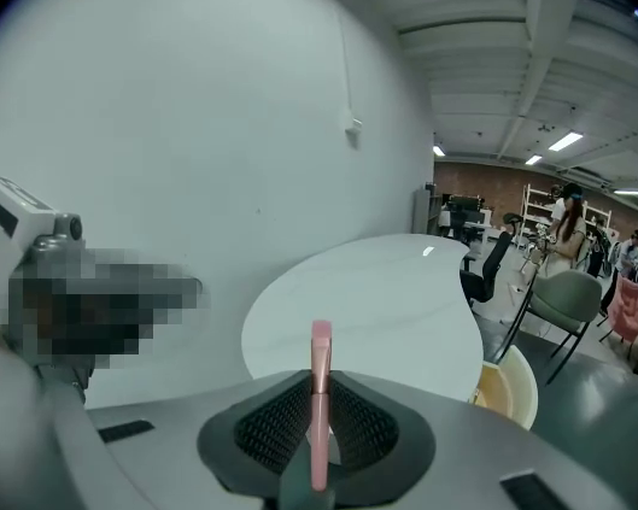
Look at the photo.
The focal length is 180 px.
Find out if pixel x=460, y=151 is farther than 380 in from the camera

no

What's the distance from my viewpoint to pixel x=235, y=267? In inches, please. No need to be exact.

21 in

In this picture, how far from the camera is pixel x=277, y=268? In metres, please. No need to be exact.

0.65 m

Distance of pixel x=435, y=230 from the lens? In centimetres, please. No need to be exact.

205 cm

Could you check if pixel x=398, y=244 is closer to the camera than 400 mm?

no

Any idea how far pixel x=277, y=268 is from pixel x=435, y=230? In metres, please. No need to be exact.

2.15 m

